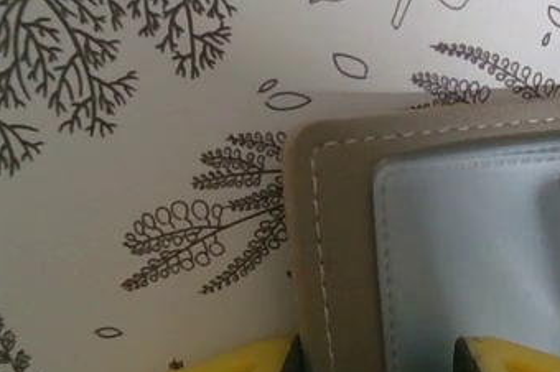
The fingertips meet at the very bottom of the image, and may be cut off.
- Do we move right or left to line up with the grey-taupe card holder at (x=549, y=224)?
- Right for the grey-taupe card holder at (x=549, y=224).
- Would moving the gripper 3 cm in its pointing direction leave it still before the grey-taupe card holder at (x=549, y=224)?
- No
